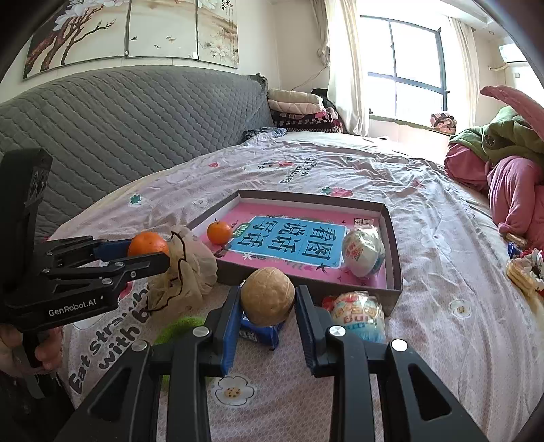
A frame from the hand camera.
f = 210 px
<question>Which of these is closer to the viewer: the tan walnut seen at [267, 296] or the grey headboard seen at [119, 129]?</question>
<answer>tan walnut</answer>
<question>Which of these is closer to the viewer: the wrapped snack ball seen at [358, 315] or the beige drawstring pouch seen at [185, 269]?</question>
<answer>wrapped snack ball</answer>
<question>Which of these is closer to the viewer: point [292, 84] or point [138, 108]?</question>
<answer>point [138, 108]</answer>
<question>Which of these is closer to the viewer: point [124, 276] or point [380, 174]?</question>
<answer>point [124, 276]</answer>
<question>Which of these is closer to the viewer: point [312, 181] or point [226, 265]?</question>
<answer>point [226, 265]</answer>
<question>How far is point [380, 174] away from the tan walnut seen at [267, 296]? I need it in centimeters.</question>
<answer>62</answer>
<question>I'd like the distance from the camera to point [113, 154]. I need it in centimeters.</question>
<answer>58</answer>
